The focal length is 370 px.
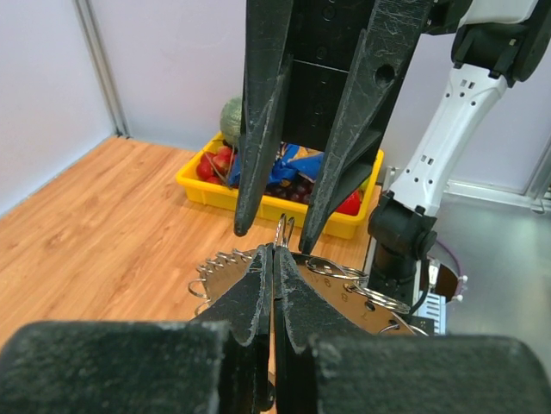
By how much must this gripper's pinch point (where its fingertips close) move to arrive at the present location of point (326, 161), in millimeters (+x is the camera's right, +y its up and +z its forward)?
(22, 38, 6)

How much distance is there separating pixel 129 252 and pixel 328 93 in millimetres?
567

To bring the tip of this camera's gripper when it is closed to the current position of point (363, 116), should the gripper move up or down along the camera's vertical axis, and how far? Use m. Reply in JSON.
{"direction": "up", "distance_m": 0.056}

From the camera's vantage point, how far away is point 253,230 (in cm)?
69.4

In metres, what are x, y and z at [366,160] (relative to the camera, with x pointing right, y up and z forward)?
(0.049, 0.025, 0.200)

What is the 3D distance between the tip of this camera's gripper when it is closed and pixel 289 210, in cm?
52.3

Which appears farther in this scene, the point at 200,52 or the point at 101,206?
the point at 200,52

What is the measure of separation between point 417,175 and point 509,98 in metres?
0.33

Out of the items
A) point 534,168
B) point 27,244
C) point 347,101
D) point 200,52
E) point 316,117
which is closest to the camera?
point 347,101

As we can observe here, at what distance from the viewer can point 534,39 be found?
414 millimetres

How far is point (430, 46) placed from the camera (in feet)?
2.19

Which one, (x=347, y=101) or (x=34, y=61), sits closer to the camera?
(x=347, y=101)

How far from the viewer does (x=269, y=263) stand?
0.12 metres

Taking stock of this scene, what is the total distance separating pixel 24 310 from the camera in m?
0.57

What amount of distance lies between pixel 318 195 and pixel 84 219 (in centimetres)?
69.8

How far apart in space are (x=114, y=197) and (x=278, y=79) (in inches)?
27.83

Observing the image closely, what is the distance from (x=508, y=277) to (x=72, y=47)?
99.7cm

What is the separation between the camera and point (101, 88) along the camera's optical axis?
3.108 feet

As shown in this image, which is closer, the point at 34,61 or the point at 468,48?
the point at 468,48

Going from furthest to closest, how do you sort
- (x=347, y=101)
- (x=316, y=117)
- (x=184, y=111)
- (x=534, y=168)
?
(x=184, y=111) → (x=534, y=168) → (x=316, y=117) → (x=347, y=101)

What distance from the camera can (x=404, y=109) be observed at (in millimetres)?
751

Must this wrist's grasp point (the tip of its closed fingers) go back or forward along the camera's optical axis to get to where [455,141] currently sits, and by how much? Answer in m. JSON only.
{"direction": "forward", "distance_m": 0.328}

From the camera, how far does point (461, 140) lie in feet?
1.57

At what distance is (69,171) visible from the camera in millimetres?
861

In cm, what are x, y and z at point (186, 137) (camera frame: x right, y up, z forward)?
(-23.5, 18.3, 98.4)

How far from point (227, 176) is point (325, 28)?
549 millimetres

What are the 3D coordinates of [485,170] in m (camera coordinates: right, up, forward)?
(0.437, 0.076, 0.769)
